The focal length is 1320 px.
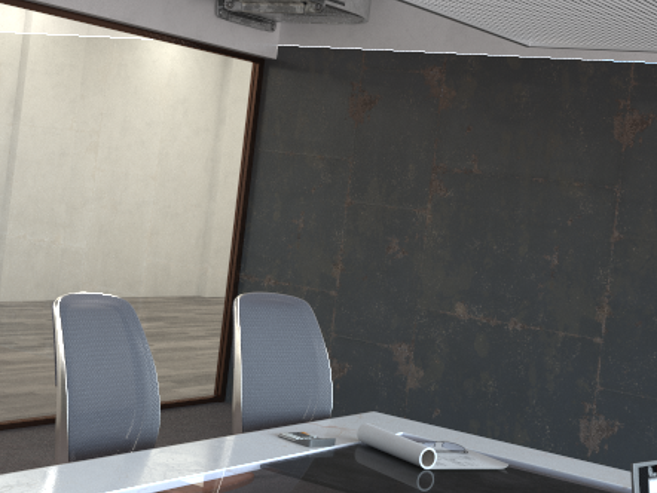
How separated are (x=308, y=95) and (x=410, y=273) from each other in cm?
144

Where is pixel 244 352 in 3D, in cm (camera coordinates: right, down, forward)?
(-32, 40, 505)

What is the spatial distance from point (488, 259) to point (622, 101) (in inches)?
49.6

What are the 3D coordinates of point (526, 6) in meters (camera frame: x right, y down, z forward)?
(0.68, -0.83, 4.59)

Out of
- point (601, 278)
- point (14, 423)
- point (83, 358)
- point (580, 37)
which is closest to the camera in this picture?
point (83, 358)

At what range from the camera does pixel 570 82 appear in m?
8.15

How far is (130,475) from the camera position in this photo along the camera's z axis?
3728 millimetres

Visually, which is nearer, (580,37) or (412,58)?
(580,37)

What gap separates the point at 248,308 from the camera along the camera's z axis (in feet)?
16.9

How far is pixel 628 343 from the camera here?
7.96 meters

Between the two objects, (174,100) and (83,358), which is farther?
(174,100)

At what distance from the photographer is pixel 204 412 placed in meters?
8.89

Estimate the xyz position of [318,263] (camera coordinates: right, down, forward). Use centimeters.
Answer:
(-7, 11, 902)

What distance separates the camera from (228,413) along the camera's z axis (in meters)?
8.96

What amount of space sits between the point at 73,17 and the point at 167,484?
440 cm

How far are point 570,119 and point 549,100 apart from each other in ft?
0.58

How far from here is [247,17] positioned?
8.76 meters

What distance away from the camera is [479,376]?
8.42 m

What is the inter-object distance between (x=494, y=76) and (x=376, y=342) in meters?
1.88

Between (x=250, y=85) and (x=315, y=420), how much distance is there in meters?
4.33

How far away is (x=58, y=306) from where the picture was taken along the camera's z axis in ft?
13.9

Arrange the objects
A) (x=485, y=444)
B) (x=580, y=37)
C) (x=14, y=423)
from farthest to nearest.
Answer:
(x=14, y=423) → (x=580, y=37) → (x=485, y=444)

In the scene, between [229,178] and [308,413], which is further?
[229,178]
